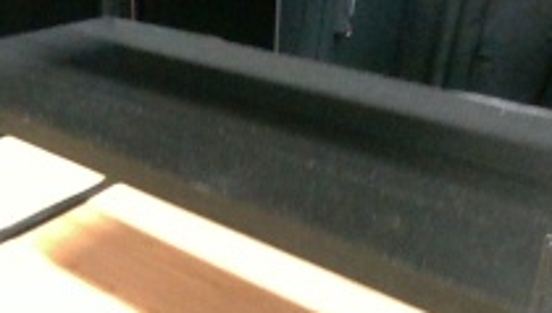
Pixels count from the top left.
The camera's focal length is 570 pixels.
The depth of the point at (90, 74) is 31.7 cm.
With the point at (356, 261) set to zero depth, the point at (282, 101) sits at 11.8 cm.
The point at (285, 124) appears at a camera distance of 27.5 cm.
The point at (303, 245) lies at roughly 19.4 cm from the camera.
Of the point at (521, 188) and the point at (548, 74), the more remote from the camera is the point at (548, 74).
